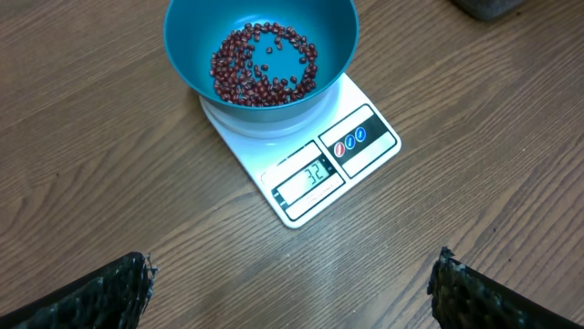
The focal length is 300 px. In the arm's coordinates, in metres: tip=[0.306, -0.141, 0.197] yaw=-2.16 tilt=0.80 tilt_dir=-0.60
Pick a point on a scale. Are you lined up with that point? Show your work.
Scale: at (307, 155)
Going straight down, the gripper lands at: (289, 271)
Error right in the picture ~ 0.015 m
Error up in the picture ~ 0.110 m
Picture right, in the arm's axes = (cos(yaw), sin(yaw)) = (cos(-2.16), sin(-2.16)) = (-0.556, -0.831)
Picture up, in the arm's axes = (-sin(yaw), cos(yaw)) = (0.831, -0.556)
Move = error right * picture right + error up * picture up = 0.015 * (-0.556, -0.831) + 0.110 * (0.831, -0.556) = (0.083, -0.074) m
New position = tip + move = (0.306, -0.141) + (0.083, -0.074) = (0.389, -0.215) m
Distance to move = sqrt(0.083**2 + (-0.074)**2) = 0.111 m
Lined up (within 0.02 m)? 0.111 >= 0.02, so no
